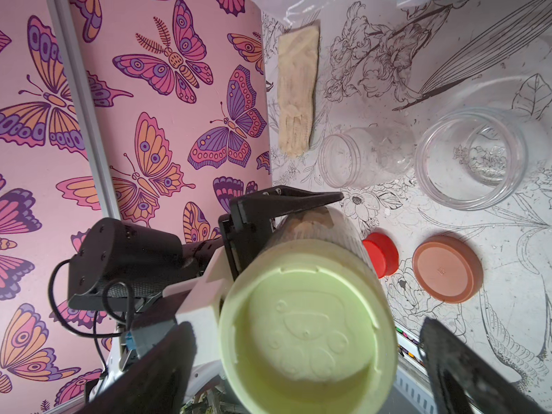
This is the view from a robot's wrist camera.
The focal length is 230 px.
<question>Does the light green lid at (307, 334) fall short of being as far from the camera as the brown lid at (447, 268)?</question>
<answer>yes</answer>
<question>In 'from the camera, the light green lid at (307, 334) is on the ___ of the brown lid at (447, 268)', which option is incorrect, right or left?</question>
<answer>right</answer>
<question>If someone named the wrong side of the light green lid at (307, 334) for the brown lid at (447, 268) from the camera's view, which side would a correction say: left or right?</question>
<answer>right</answer>
